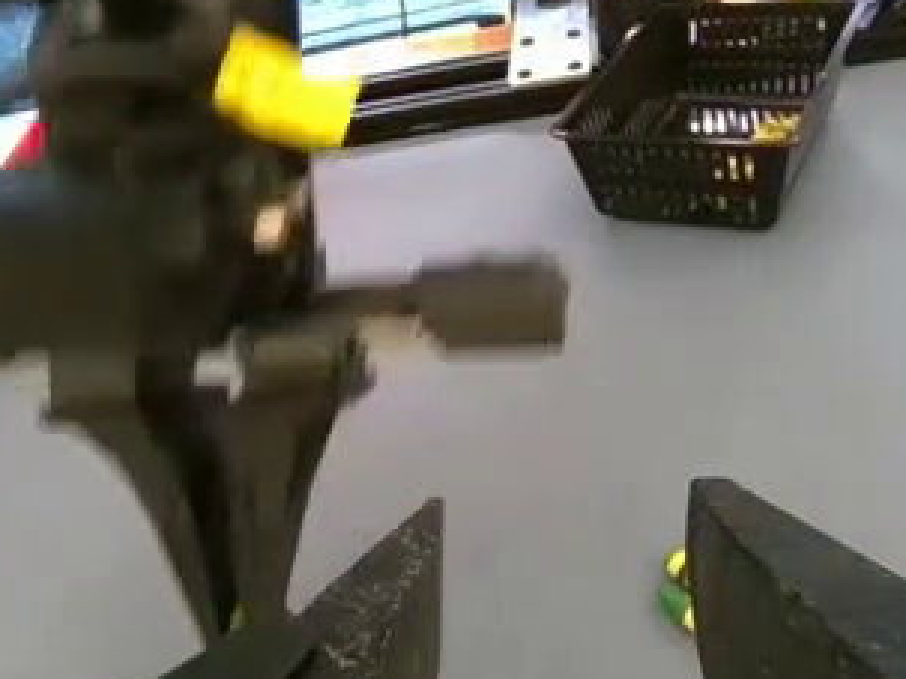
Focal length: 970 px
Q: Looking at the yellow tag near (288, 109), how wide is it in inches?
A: 1.2 in, roughly.
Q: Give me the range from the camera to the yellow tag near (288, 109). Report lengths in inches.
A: Its depth is about 8.6 in.
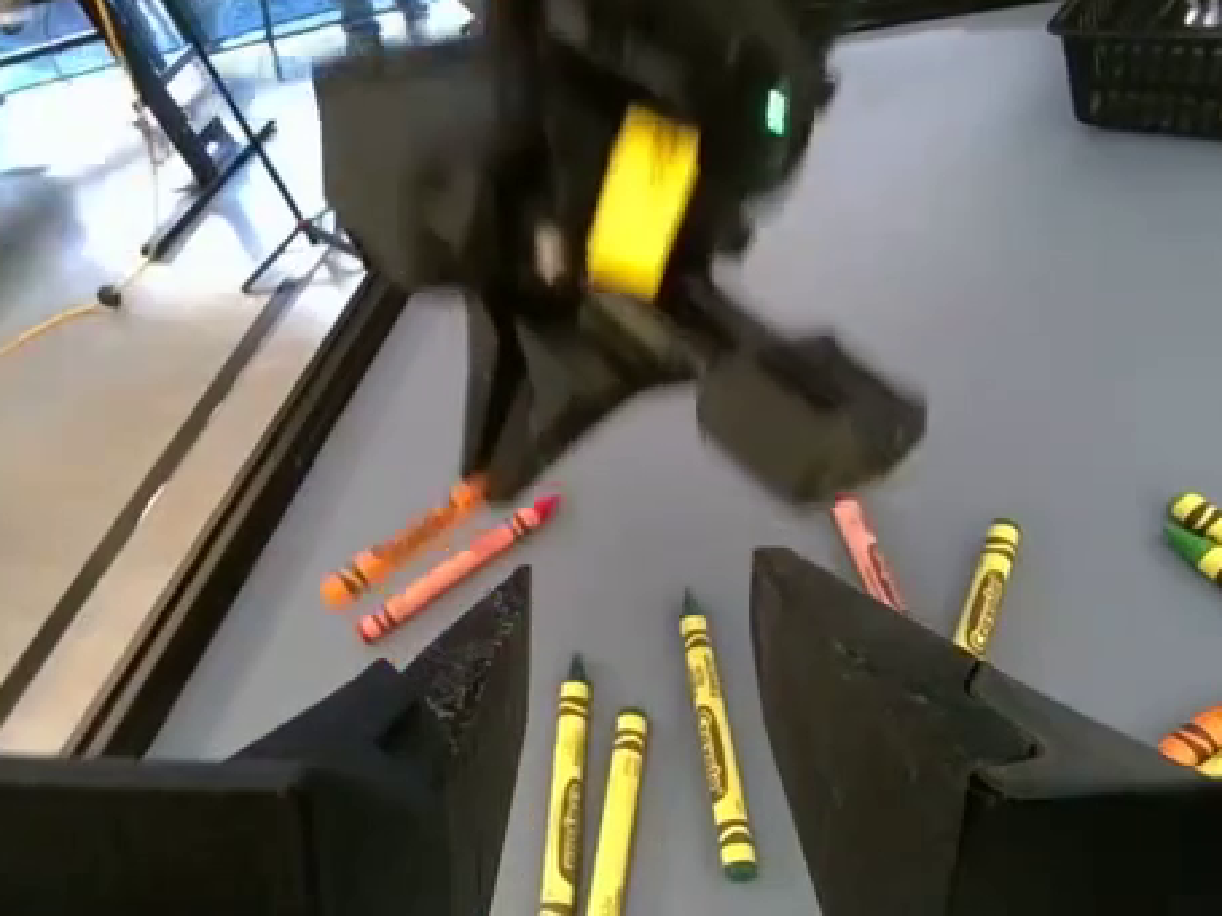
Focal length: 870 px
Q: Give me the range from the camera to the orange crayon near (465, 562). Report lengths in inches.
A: Its depth is about 13.1 in.
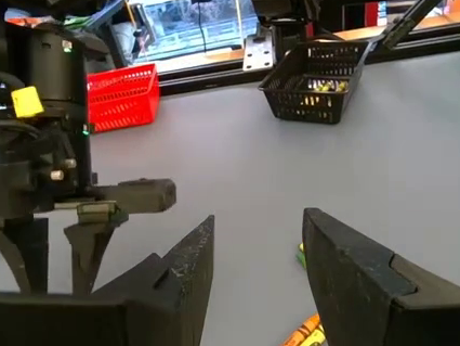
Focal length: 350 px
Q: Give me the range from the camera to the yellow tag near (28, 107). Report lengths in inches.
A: Its depth is about 8.6 in.
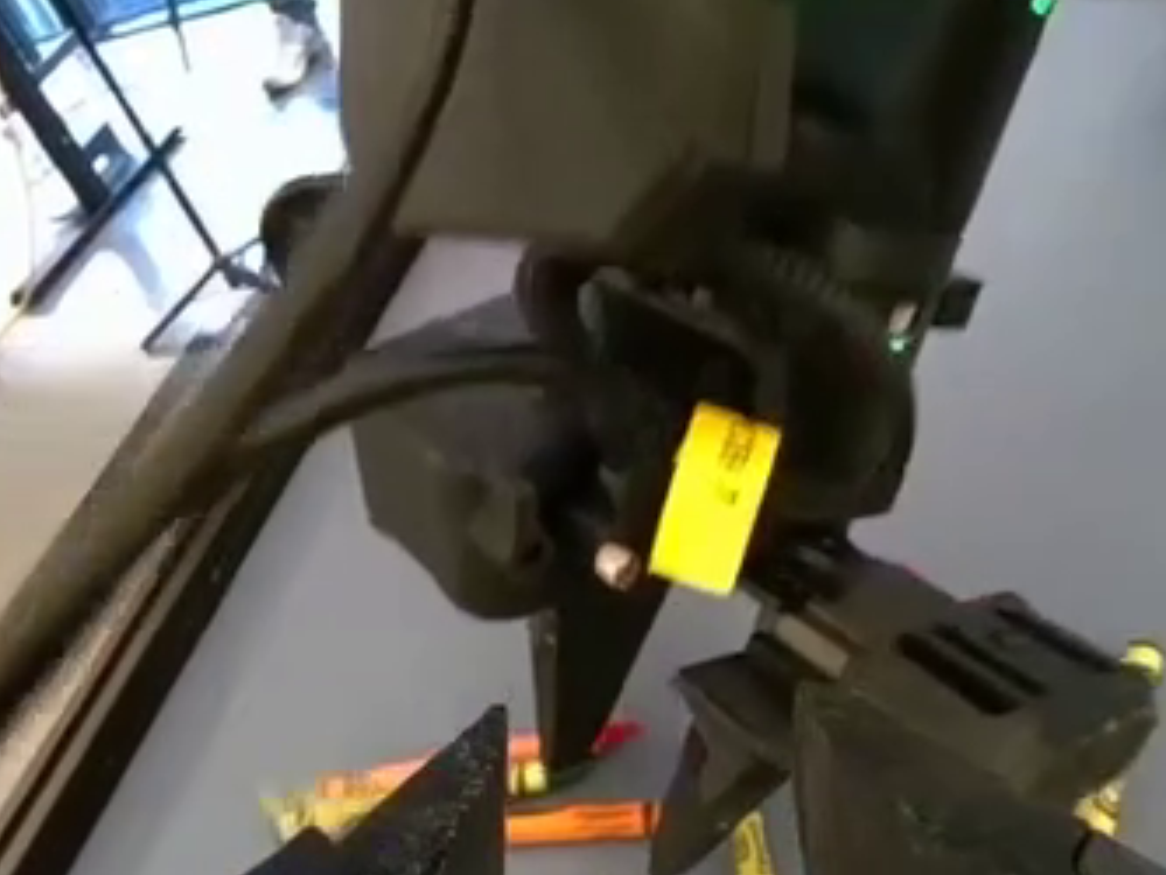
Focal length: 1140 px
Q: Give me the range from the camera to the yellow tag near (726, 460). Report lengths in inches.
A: Its depth is about 7.3 in.
